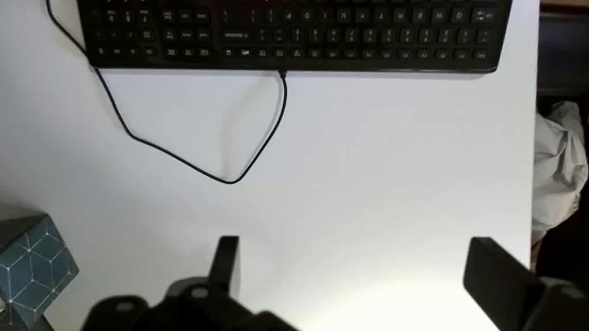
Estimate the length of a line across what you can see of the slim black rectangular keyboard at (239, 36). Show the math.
Physical size ~ 44.8 cm
Opposite edges: (84, 36), (503, 36)
Size in pixels = 503 - 84 = 419 px
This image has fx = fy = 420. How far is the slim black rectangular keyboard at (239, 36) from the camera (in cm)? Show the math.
Distance = focal length * physical size / size in pixels = 420 * 44.8 / 419 = 44.9 cm
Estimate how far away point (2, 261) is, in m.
0.542
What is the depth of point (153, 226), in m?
0.627
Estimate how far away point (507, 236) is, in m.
0.558
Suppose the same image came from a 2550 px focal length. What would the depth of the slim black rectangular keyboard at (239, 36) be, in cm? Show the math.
Distance = focal length * physical size / size in pixels = 2550 * 44.8 / 419 = 272.6 cm
